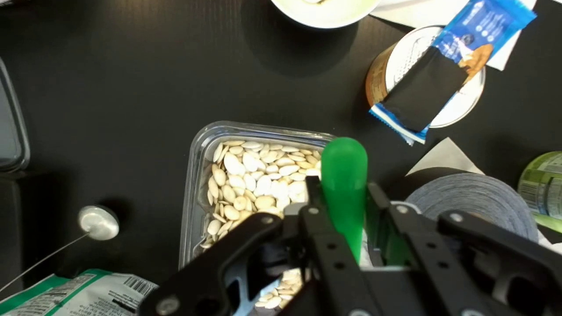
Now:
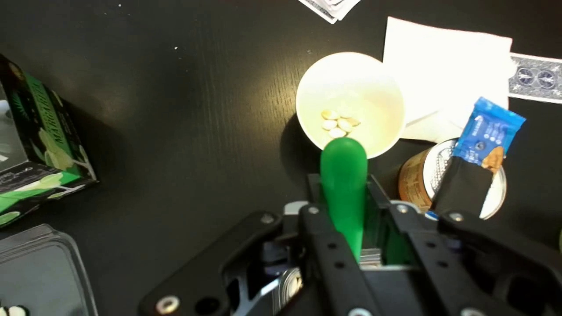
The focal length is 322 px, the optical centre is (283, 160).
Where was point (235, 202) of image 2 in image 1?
[180, 56]
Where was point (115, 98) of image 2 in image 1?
out of view
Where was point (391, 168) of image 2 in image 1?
[365, 54]
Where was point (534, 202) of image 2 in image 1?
[514, 127]
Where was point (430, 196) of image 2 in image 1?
[388, 88]
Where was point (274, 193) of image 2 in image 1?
[224, 55]
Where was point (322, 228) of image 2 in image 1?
on the gripper
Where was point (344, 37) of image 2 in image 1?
out of view
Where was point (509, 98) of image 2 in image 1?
out of view
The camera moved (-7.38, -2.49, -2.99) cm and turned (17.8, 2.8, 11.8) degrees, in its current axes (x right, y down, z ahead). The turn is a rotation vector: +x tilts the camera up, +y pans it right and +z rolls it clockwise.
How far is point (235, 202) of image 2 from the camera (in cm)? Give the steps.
Same point in image 1: (180, 56)
Lens distortion: small
With the camera's turn undone = (180, 56) rotated by (-17.8, -2.8, -11.8) degrees = (158, 182)
Shift in x = 158 - 235 = -77 px
Pixels from centre = 158 - 283 = -125 px
Depth = (focal length * move right - pixels from centre * move ahead) / shift = (322 * (-7.38) - (-125) * (-2.99)) / (-77) = (-2376.36 - 373.75) / (-77) = -2750.11 / (-77) = 35.7 cm
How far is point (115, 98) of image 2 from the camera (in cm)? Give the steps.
Same point in image 1: out of view, so can't triangulate
Depth by eye ≈ 37.0 cm
